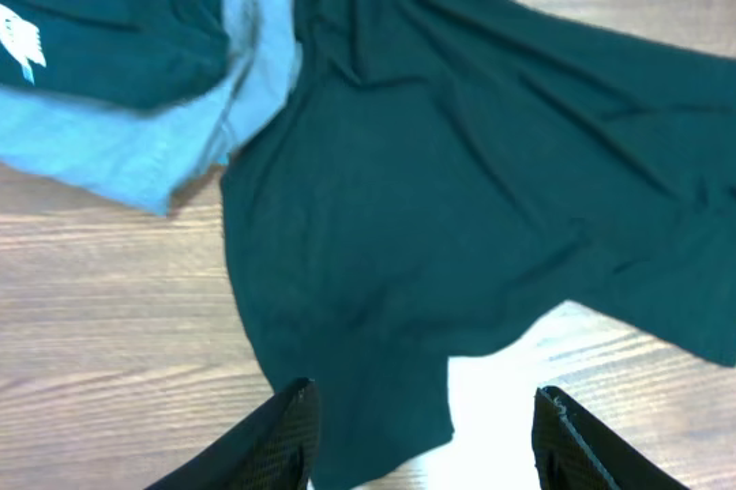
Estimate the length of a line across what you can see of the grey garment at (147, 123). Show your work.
True size ≈ 25.0 cm
Edge pixels: (21, 169), (299, 69)
Size in pixels = sqrt((299 - 21)^2 + (169 - 69)^2) = 295 px
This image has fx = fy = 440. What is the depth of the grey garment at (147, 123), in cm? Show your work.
Depth = focal length * true size / size in pixels = 440 * 25.0 / 295 = 37.3 cm
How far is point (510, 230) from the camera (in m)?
0.471
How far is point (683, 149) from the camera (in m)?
0.490
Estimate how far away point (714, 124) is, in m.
0.491
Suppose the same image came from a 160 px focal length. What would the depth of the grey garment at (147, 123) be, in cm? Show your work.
Depth = focal length * true size / size in pixels = 160 * 25.0 / 295 = 13.6 cm
